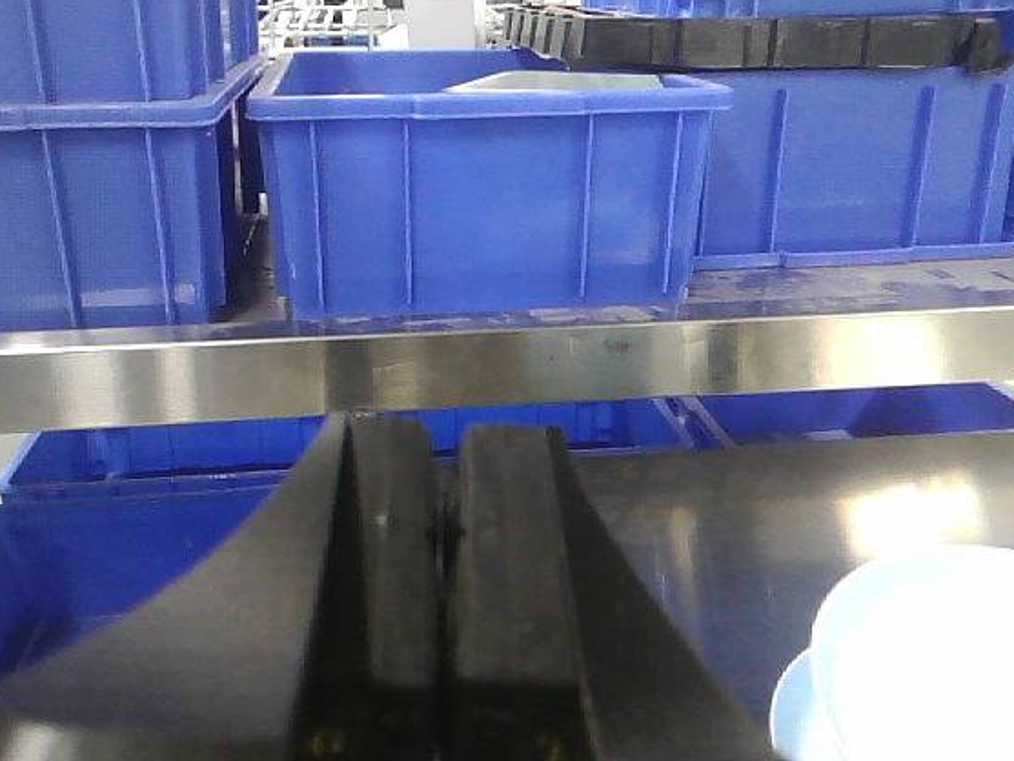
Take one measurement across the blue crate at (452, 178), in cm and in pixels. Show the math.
Real span ≈ 31.4 cm
Opposite edges: (265, 186), (702, 169)
Apparent span = √((702 - 265)² + (186 - 169)²) = 437 px
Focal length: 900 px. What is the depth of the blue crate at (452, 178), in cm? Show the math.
Depth = focal length · real span / apparent span = 900 · 31.4 / 437 = 64.7 cm
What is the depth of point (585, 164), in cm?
64.3
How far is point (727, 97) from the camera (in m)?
0.627
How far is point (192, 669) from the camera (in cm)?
6.2
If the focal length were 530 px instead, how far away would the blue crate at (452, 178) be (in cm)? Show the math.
Depth = focal length · real span / apparent span = 530 · 31.4 / 437 = 38.1 cm
